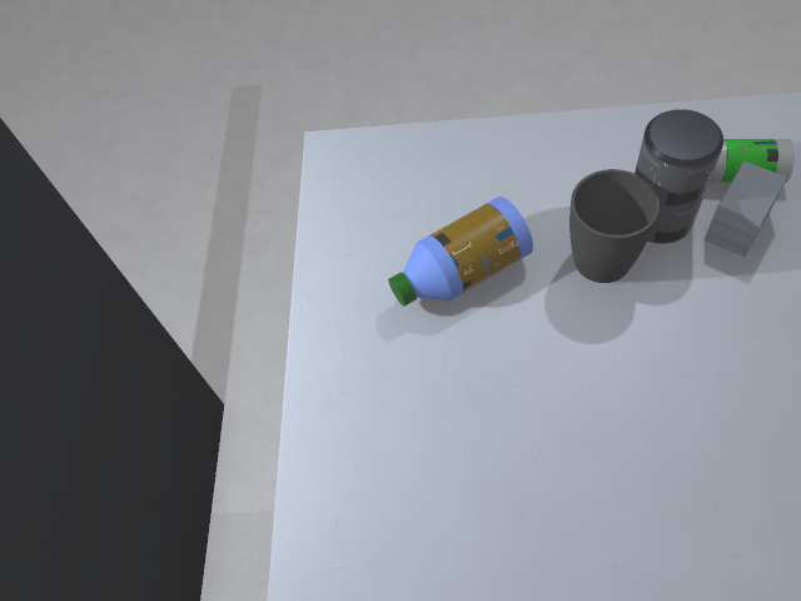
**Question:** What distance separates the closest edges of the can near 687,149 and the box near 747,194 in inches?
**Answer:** roughly 0.6 inches

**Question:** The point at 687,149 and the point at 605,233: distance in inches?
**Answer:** roughly 5.0 inches

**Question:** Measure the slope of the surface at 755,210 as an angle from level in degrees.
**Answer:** roughly 1°

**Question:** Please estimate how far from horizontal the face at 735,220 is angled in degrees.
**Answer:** roughly 89°

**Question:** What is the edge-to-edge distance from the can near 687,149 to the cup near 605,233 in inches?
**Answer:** roughly 0.2 inches

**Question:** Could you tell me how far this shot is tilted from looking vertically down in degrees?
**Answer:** roughly 31°

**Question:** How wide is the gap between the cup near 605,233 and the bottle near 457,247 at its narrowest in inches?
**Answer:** roughly 1.4 inches

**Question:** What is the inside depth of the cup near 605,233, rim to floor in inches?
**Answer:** roughly 3.3 inches

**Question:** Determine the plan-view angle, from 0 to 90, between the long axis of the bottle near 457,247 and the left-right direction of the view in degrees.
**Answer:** roughly 31°

